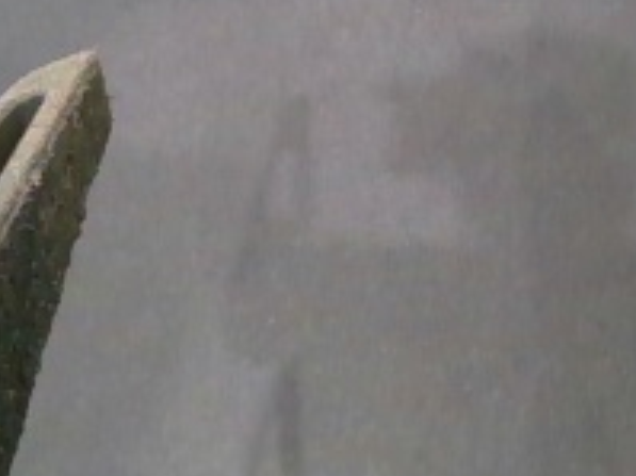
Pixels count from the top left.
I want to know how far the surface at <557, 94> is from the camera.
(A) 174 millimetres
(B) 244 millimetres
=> B
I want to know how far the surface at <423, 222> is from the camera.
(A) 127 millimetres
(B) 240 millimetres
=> B
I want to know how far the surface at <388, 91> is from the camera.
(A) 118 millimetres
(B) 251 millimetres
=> B
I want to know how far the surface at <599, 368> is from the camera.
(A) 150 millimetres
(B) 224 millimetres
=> B
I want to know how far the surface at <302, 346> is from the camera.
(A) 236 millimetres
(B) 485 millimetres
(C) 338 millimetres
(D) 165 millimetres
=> A
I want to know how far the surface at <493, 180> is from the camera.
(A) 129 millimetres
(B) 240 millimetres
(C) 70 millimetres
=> B
